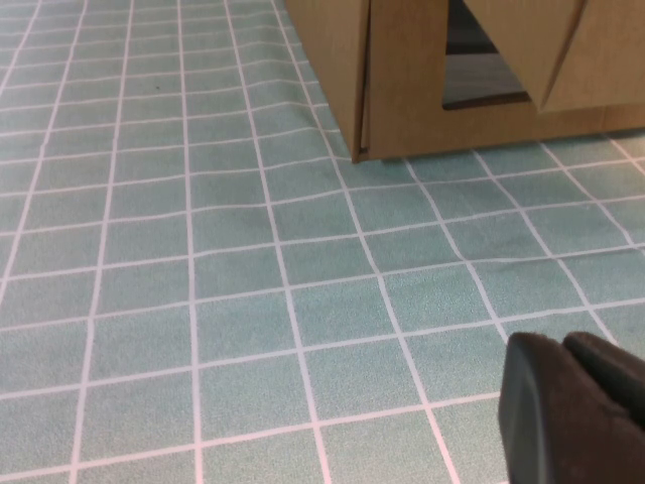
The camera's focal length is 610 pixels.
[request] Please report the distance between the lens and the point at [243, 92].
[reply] 47.2 cm
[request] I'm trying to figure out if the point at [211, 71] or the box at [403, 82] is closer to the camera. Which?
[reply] the box at [403, 82]
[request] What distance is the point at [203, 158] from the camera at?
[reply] 40.1 cm
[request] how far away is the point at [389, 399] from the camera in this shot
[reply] 25.7 cm
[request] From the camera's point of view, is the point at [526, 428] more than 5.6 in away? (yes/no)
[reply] no
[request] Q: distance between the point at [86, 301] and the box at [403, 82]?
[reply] 20.6 cm
